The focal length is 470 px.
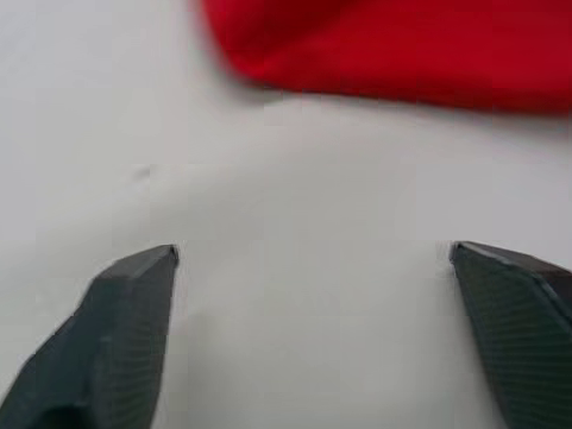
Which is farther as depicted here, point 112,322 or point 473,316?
point 473,316

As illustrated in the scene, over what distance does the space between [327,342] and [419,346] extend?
0.063ft

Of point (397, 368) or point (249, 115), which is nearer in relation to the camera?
point (397, 368)

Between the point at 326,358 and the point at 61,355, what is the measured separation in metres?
0.058

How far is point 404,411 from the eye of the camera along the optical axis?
0.304 feet

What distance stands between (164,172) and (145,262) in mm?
65

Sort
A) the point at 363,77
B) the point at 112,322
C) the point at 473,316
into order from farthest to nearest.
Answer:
1. the point at 363,77
2. the point at 473,316
3. the point at 112,322

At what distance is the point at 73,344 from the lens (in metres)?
0.062

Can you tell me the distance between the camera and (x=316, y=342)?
104 millimetres

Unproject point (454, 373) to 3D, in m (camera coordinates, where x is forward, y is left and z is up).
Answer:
(0.094, -0.034, -0.032)

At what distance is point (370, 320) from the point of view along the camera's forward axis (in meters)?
0.104

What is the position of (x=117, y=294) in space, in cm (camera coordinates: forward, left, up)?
(7.1, 2.6, -1.2)

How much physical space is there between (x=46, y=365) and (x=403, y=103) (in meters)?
0.107

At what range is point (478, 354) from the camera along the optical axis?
0.309 feet

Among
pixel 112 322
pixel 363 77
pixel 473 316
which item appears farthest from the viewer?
pixel 363 77

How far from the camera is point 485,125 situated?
11.9cm

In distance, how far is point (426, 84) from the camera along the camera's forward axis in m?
0.127

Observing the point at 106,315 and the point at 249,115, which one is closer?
the point at 106,315

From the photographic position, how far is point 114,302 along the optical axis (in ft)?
0.226

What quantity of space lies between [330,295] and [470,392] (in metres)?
0.035

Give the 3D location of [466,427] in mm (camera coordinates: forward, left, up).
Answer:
(88, -34, -40)

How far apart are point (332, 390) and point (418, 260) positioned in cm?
3.5

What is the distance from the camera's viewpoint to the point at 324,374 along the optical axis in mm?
100
